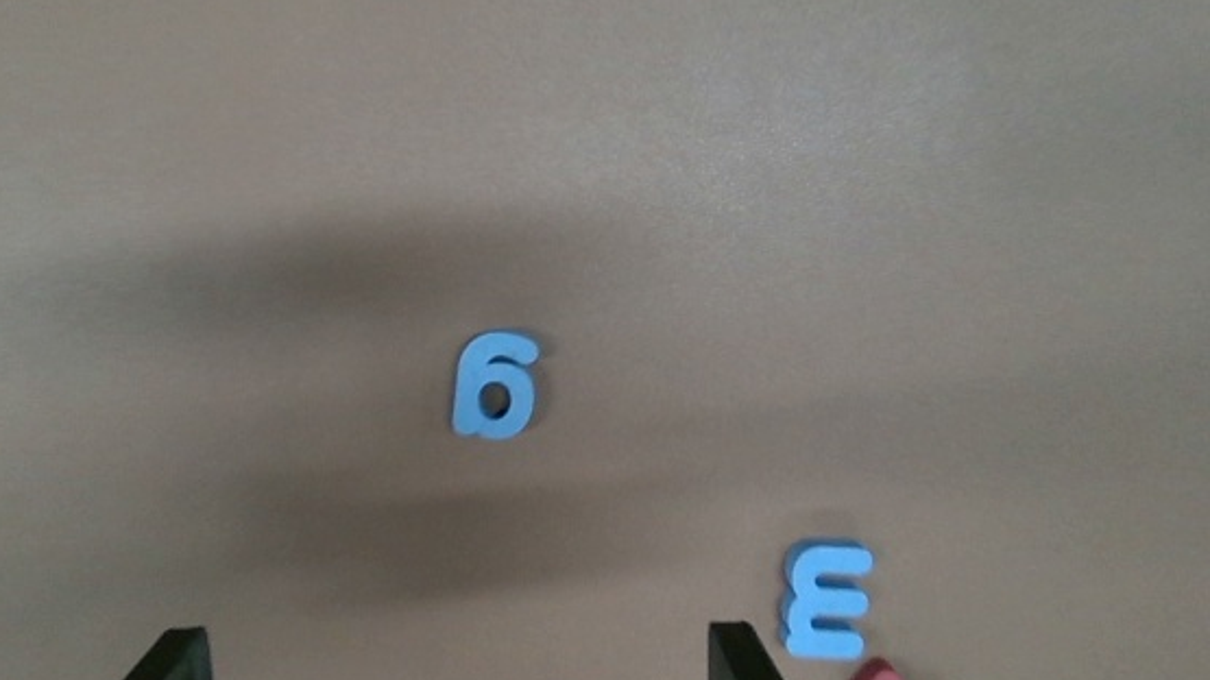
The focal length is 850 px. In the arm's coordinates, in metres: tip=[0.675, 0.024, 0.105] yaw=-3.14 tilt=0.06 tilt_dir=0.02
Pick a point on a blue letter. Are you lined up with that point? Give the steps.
Blue letter: at (495, 358)
Going straight down, the gripper lands at: (501, 475)
Gap right in the image ~ -0.001 m
Gap up in the image ~ 0.039 m
Image right, in the arm's axes = (cos(yaw), sin(yaw)) = (cos(-3.14), sin(-3.14)) = (-1.000, -0.002)
Image up, in the arm's axes = (-sin(yaw), cos(yaw)) = (0.002, -1.000)
Move = gap right * image right + gap up * image up = -0.001 * (-1.000, -0.002) + 0.039 * (0.002, -1.000) = (0.001, -0.039) m
New position = tip + move = (0.675, 0.024) + (0.001, -0.039) = (0.676, -0.015) m
Distance to move = sqrt(0.001**2 + (-0.039)**2) = 0.039 m
Lined up (within 0.02 m)? 0.039 >= 0.02, so no
